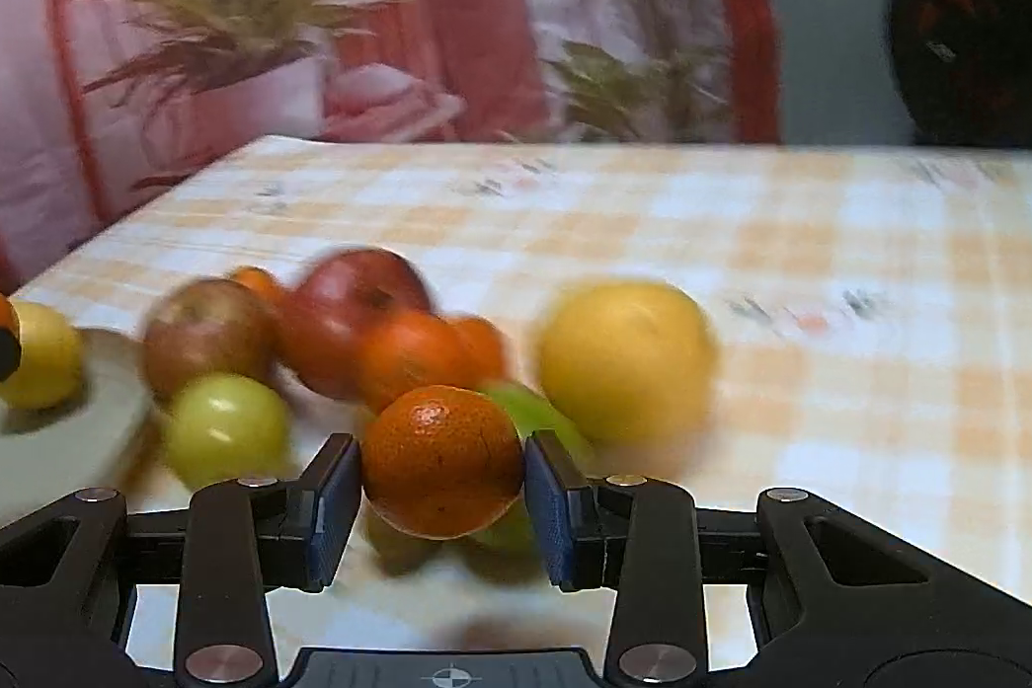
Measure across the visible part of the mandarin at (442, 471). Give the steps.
Physical size ~ 3.0 cm
Edge pixels: (437, 386), (447, 541)
Apparent size = sqrt((447 - 437)**2 + (541 - 386)**2) = 155 px
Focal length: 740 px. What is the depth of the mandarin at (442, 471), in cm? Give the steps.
Depth = focal length * physical size / apparent size = 740 * 3.0 / 155 = 14.3 cm
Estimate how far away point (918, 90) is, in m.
1.171
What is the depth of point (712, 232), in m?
0.346
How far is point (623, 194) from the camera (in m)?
0.408
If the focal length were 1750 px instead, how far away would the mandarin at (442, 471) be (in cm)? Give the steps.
Depth = focal length * physical size / apparent size = 1750 * 3.0 / 155 = 33.9 cm
